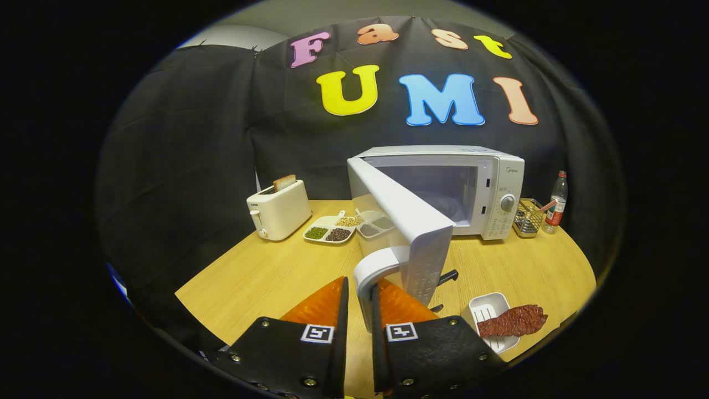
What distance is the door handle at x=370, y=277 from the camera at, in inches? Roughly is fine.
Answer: 5
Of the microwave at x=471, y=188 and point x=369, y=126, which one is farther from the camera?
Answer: point x=369, y=126
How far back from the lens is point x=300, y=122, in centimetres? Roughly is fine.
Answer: 78
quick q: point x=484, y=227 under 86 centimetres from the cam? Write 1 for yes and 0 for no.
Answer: 1
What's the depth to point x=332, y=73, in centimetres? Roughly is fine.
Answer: 65
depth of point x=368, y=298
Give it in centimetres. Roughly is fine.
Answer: 12
